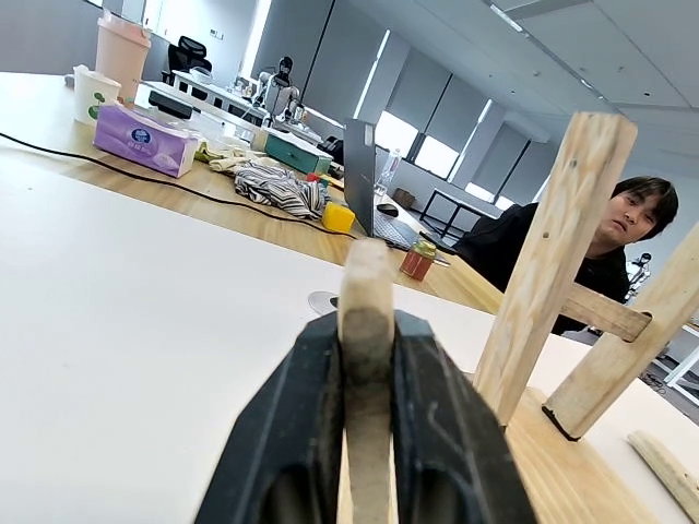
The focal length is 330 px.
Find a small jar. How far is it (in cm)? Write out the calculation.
Pixel: (421, 255)
Opposite edges: (409, 276), (428, 242)
Size in pixels = sqrt((428 - 409)**2 + (276 - 242)**2) = 39 px
True size ~ 7.6 cm
Distance from the camera = focal length * true size / size in pixels = 330 * 7.6 / 39 = 64.3 cm
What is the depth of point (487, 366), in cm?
25.3
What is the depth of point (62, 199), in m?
0.32
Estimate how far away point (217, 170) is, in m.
0.69
